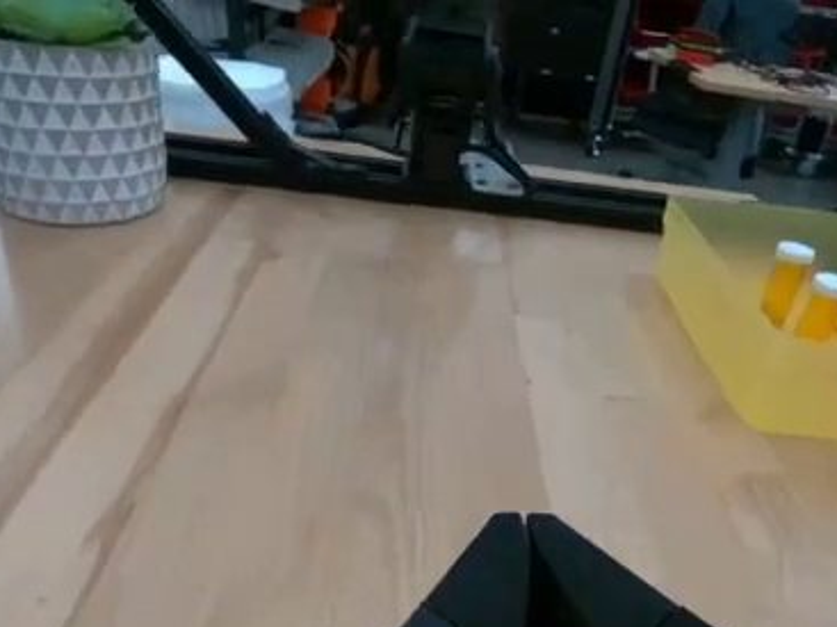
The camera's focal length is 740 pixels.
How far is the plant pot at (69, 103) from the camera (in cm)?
50.5
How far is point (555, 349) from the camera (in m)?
0.491
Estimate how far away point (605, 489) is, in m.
0.374
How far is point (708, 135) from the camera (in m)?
3.238
